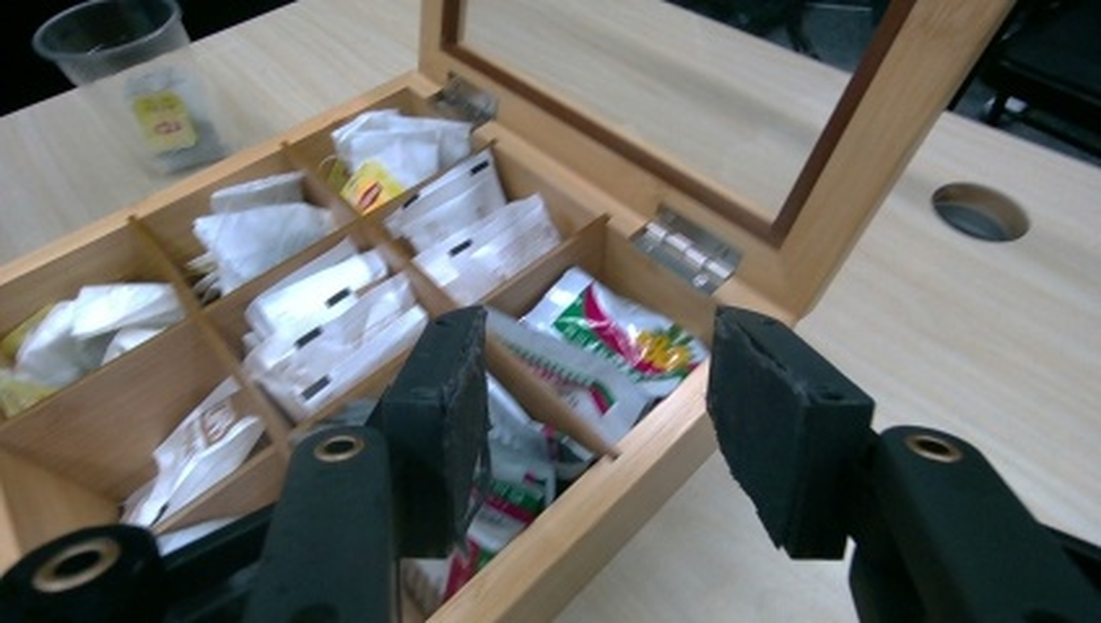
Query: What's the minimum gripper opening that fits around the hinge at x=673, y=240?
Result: About 1.8 centimeters.
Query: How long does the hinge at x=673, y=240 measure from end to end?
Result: About 3.7 centimeters.
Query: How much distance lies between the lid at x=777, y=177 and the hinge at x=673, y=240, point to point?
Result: About 4.2 centimeters.
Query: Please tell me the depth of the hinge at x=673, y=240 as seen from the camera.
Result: About 21.3 centimeters.
